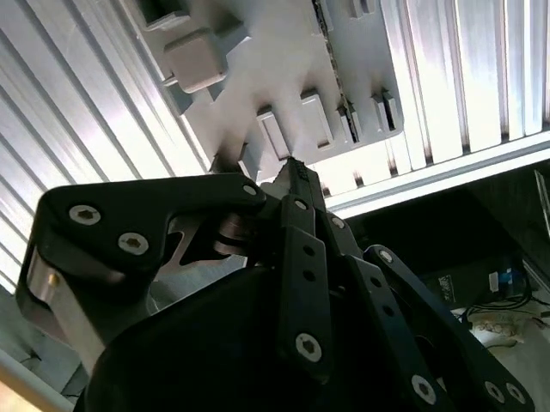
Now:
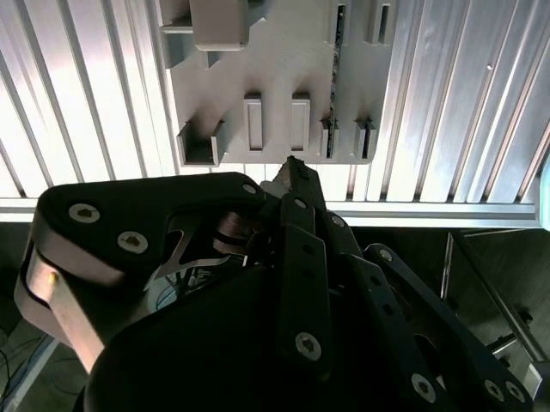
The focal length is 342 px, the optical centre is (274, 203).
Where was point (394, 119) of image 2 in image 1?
[411, 79]
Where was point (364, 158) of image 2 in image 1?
[393, 129]
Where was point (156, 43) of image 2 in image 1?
[165, 97]
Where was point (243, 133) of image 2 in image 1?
[268, 147]
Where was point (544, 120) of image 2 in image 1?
out of view
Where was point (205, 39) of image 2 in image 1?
[189, 82]
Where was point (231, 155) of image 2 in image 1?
[265, 172]
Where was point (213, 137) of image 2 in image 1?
[240, 161]
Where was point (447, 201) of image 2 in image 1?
[502, 141]
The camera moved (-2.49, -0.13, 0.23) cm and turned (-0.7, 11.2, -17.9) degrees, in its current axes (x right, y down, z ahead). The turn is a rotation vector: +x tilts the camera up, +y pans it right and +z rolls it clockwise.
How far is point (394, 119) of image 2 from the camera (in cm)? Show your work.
Same point in image 1: (411, 79)
Lens distortion: small
Without the rotation = (411, 79) rotated by (0.7, -11.2, 17.9) degrees = (369, 118)
Parallax in x = 369 - 394 = -25 px
Pixels from centre = 369 - 274 = 95 px
Depth = (focal length × move right - pixels from centre × move ahead) / parallax = (342 × (-2.49) - 95 × 0.23) / (-25) = (-851.58 - 21.85) / (-25) = -873.43 / (-25) = 34.9 cm
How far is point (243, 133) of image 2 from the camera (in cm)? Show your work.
Same point in image 1: (268, 147)
Lens distortion: small
Without the rotation = (268, 147) rotated by (0.7, -11.2, 17.9) degrees = (220, 132)
Parallax in x = 220 - 243 = -23 px
Pixels from centre = 220 - 274 = -54 px
Depth = (focal length × move right - pixels from centre × move ahead) / parallax = (342 × (-2.49) - (-54) × 0.23) / (-23) = (-851.58 - (-12.42)) / (-23) = -839.16 / (-23) = 36.5 cm
